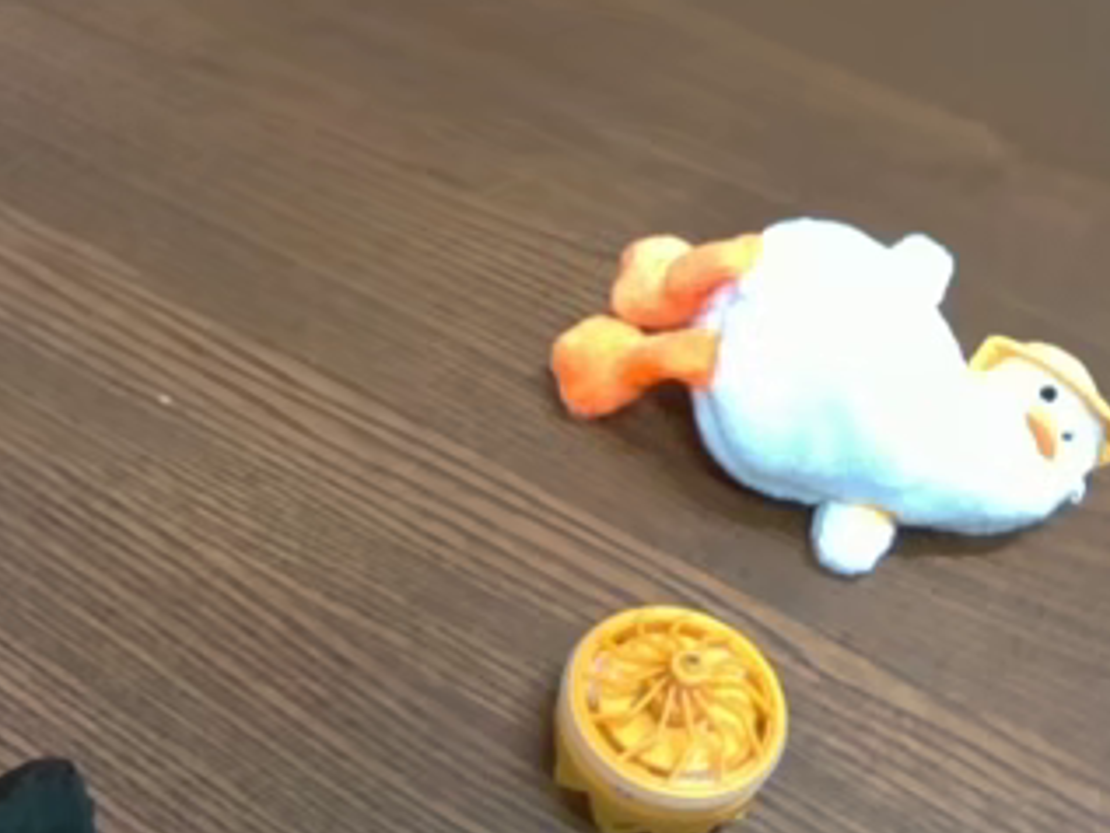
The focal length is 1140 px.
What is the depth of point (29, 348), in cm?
31.5
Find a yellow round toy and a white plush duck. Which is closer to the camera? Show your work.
Yellow round toy: at (670, 694), depth ≈ 25.0 cm
White plush duck: at (887, 432), depth ≈ 31.0 cm
Comparison: 25.0 < 31.0
Closer: yellow round toy
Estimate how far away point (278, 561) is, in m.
0.283
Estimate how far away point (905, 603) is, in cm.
32.7
